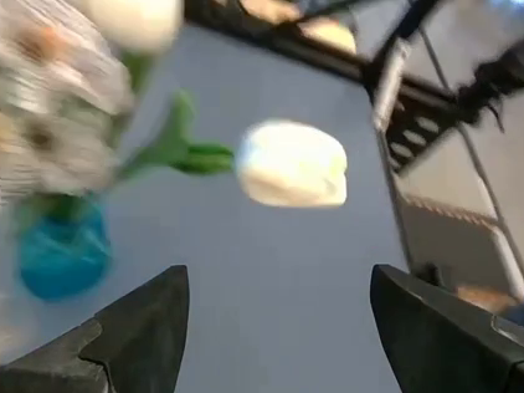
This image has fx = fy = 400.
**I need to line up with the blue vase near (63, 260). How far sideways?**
145 millimetres to the left

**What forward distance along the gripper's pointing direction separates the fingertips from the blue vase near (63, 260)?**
172 millimetres

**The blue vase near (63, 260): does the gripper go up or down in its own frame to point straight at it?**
down

